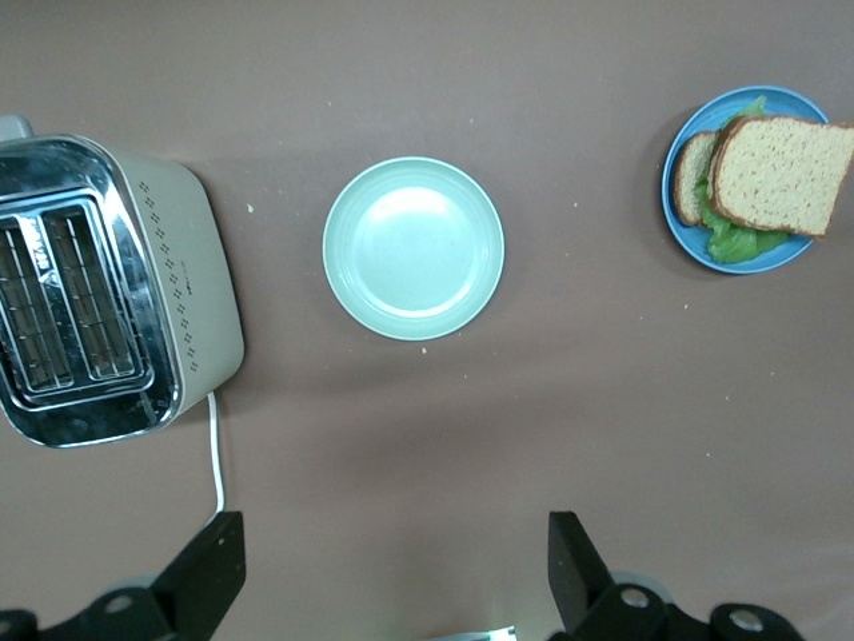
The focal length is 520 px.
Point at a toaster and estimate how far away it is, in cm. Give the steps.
Location: (120, 323)
Edge pixels: (122, 150), (122, 437)
Span in the image = 437 - 150 = 287 px
Actual span ≈ 24.0 cm
Distance = focal length * actual span / span in the image = 520 * 24.0 / 287 = 43.5 cm
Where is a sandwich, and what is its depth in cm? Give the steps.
Location: (761, 180)
Edge pixels: (734, 262), (777, 115)
Span in the image = sqrt((777 - 734)^2 + (262 - 115)^2) = 153 px
Actual span ≈ 15.4 cm
Distance = focal length * actual span / span in the image = 520 * 15.4 / 153 = 52.3 cm
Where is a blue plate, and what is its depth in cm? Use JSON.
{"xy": [781, 100], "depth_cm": 56.5}
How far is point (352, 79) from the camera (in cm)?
55.9
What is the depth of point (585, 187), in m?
0.586
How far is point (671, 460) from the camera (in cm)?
64.8
